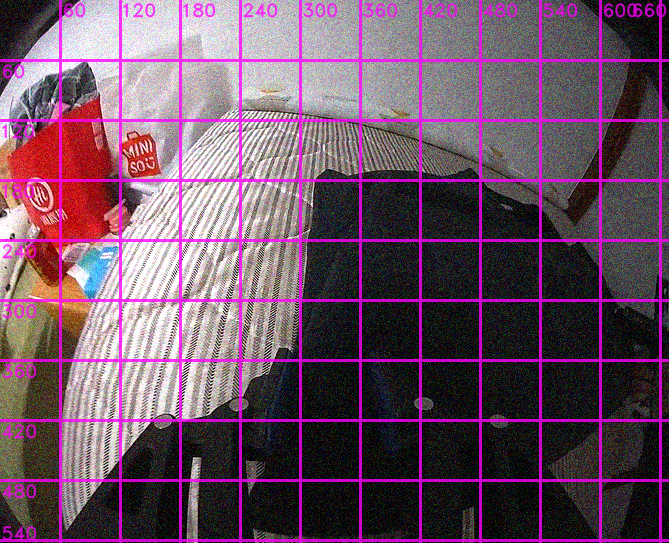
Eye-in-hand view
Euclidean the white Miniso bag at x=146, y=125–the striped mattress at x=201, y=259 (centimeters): 34.2
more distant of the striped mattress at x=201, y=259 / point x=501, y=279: point x=501, y=279
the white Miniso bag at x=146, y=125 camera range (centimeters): 28.0
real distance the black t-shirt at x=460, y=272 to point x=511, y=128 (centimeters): 51.8
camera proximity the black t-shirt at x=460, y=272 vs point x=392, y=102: black t-shirt at x=460, y=272
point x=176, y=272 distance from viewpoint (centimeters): 16.3
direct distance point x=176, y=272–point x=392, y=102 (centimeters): 47.9
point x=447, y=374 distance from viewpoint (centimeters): 15.0
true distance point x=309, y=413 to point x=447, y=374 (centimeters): 9.4
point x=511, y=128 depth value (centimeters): 39.7
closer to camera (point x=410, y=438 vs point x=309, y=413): point x=410, y=438
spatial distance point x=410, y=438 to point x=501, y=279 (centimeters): 19.9
